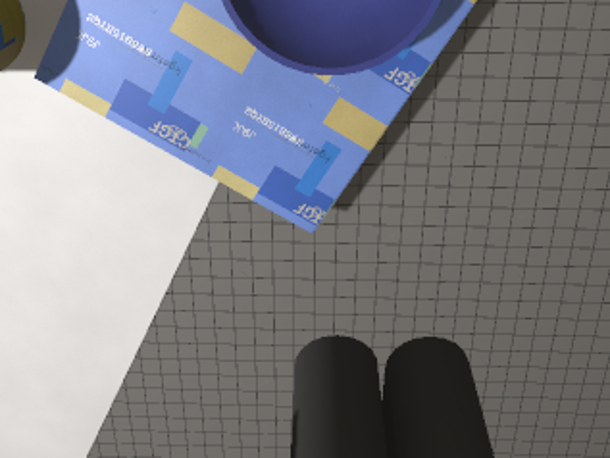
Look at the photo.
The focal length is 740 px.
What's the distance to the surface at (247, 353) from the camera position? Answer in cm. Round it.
About 43 cm from the camera.
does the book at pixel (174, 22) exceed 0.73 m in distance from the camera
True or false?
false
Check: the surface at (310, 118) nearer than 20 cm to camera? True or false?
false
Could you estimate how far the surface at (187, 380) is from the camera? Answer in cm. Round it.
45 cm from the camera.
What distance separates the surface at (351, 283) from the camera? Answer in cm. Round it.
41 cm from the camera.
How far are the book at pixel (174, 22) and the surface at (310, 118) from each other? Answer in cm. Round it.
~7 cm
